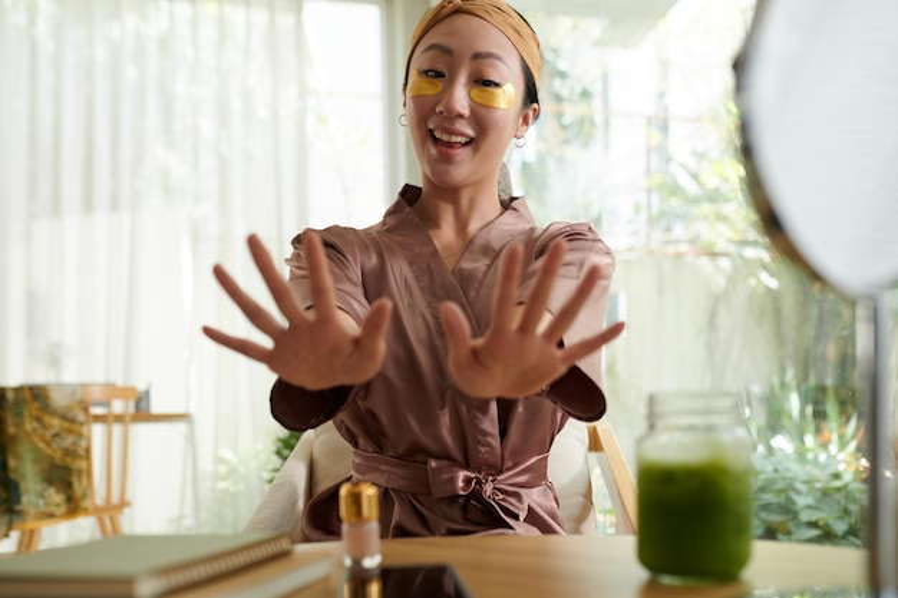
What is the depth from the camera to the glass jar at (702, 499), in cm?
65.8
